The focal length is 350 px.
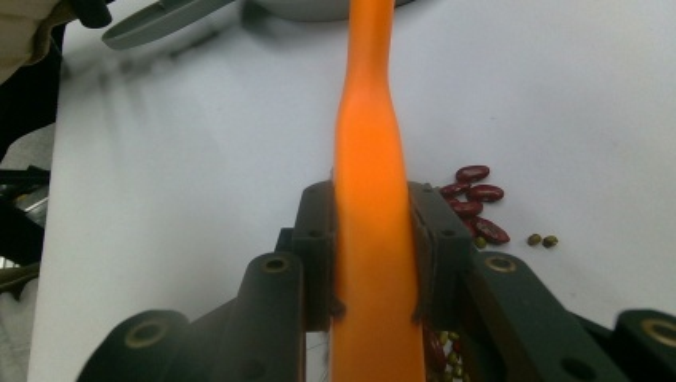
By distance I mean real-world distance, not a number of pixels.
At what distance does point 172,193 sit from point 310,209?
156mm

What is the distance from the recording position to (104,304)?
0.186 meters

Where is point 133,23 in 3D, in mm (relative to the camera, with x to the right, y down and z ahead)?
(-153, -125, 257)

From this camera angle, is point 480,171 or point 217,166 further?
point 217,166

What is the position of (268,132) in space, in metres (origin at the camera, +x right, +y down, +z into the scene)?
(-0.043, -0.036, 0.218)

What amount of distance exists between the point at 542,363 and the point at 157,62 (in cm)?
33.5

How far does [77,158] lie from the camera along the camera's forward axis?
0.256 m

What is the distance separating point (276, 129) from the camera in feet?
0.712

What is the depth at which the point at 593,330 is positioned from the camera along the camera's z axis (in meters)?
0.062

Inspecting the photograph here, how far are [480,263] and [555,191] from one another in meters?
0.108

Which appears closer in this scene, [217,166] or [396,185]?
[396,185]

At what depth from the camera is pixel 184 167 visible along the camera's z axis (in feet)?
0.726

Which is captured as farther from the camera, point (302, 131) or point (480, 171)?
point (302, 131)

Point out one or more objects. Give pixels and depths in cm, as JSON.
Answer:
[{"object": "brush", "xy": [375, 198], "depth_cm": 8.7}]

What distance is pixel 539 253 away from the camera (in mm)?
142

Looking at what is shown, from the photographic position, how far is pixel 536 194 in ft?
0.506

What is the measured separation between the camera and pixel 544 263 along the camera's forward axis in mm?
140

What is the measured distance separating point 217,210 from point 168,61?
172 mm
